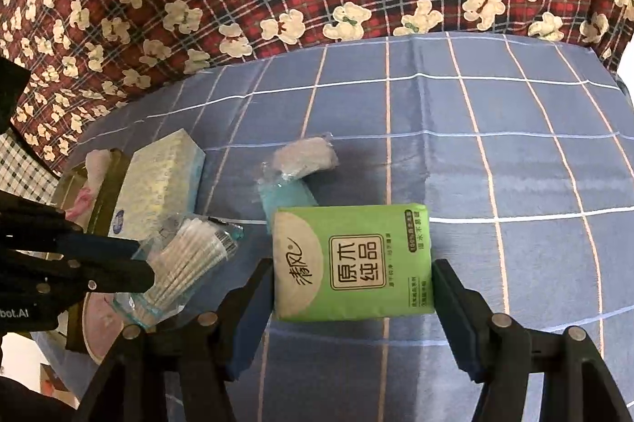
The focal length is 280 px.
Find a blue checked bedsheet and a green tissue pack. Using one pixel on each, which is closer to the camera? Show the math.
Blue checked bedsheet: pixel (537, 174), depth ≈ 21.7 cm
Green tissue pack: pixel (343, 262), depth ≈ 10.9 cm
Comparison: 10.9 < 21.7
Answer: green tissue pack
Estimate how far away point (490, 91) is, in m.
0.28
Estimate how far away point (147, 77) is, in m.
0.42
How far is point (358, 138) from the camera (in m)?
0.28
